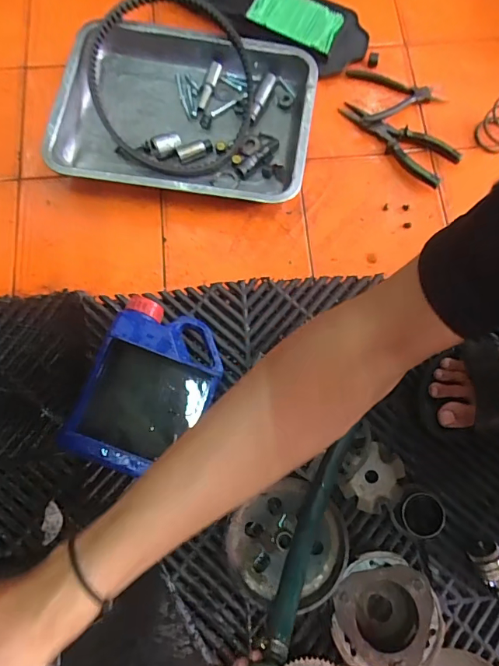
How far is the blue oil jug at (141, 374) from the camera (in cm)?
51.2
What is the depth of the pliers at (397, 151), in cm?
64.4
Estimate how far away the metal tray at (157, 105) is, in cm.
64.2
